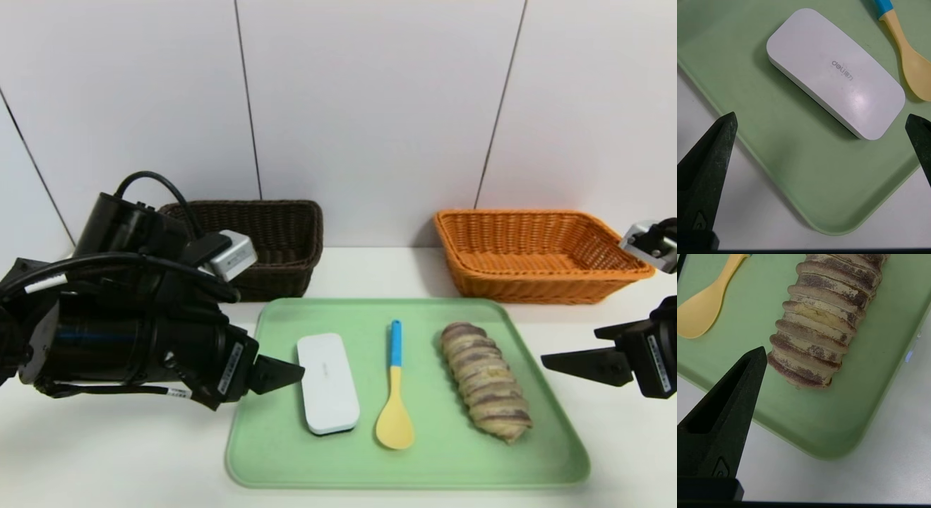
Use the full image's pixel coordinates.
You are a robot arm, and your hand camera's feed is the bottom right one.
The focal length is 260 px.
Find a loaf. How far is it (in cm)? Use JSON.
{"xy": [828, 308], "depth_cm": 19.9}
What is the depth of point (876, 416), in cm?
22.9
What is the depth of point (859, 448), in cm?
22.9
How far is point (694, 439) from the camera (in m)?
0.069
